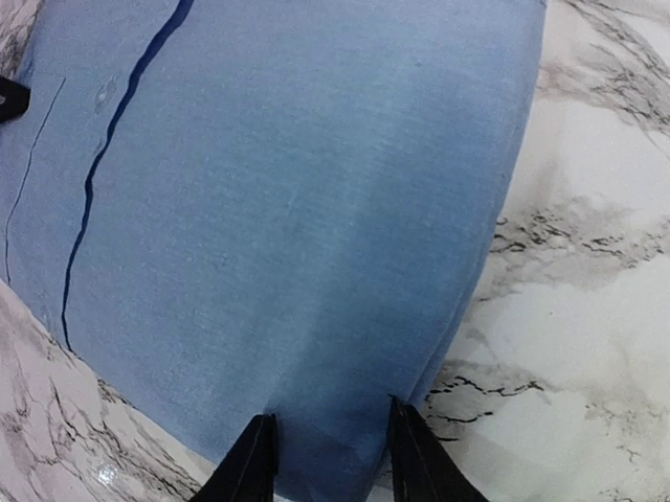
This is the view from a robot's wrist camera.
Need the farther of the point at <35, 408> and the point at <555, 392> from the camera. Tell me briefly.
My answer is the point at <35, 408>.
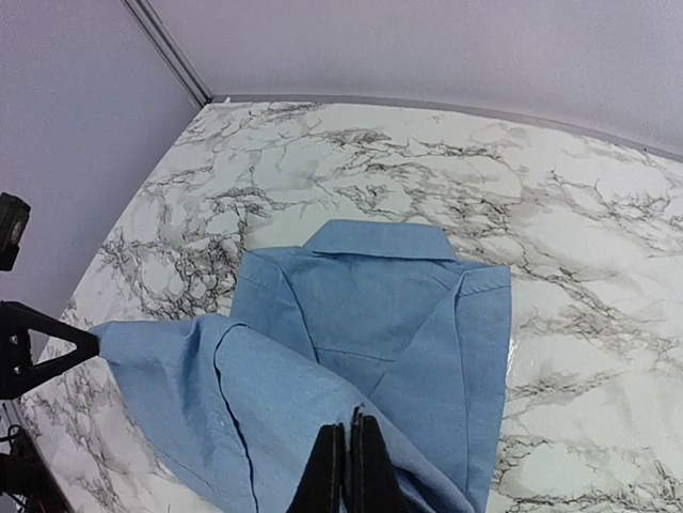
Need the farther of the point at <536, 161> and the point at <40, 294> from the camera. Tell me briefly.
My answer is the point at <40, 294>.
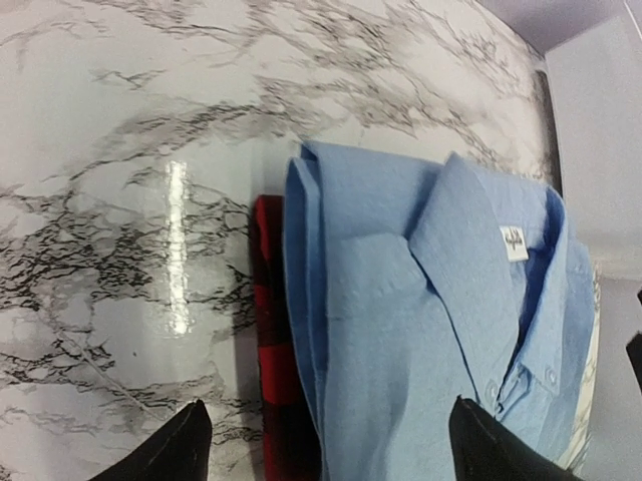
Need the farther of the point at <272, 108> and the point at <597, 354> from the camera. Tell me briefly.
My answer is the point at <597, 354>.
